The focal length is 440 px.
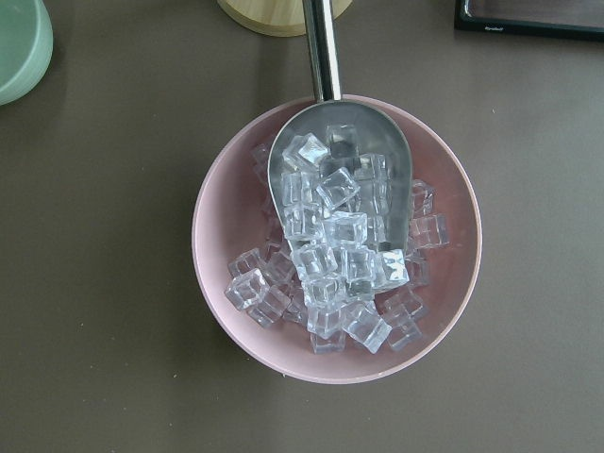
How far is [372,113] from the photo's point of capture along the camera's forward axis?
0.946 feet

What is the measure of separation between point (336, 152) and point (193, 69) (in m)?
0.184

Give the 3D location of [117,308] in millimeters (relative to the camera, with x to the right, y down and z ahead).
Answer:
(-169, 76, 398)

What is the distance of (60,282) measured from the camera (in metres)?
0.400

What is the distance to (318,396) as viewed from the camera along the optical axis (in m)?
0.390

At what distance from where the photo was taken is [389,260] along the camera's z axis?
0.993ft

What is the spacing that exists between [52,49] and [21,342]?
0.275 m

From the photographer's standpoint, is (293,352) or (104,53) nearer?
(293,352)

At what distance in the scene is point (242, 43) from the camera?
1.336ft

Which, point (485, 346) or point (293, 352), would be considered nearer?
point (293, 352)

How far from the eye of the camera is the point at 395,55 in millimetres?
403

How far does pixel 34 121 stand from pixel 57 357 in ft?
0.722

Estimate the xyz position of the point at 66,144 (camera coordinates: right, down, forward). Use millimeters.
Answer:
(-221, -75, 407)

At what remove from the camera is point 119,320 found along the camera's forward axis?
397mm

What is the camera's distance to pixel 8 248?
403mm

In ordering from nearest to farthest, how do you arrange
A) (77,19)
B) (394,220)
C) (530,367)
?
(394,220) < (530,367) < (77,19)

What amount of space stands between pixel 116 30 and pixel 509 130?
1.236 feet

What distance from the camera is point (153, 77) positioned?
0.408m

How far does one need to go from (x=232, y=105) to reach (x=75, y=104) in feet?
0.484

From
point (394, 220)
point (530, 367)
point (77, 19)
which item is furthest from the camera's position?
point (77, 19)

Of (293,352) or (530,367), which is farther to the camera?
(530,367)

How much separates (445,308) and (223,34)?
12.26 inches

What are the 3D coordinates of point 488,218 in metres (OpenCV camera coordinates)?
(0.167, -0.006, 0.394)
